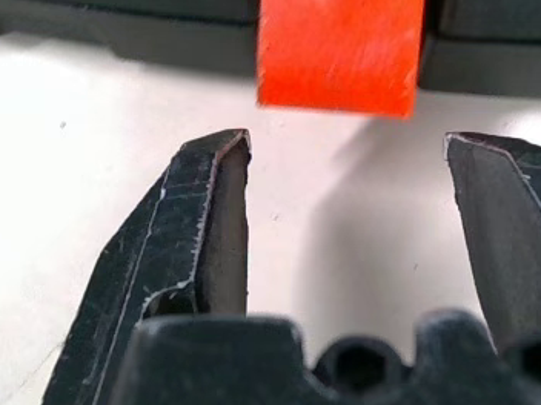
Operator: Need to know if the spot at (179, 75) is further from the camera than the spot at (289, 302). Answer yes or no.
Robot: yes
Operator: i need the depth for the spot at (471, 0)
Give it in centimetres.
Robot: 10.3
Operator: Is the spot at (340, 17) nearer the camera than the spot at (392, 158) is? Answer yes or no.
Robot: yes
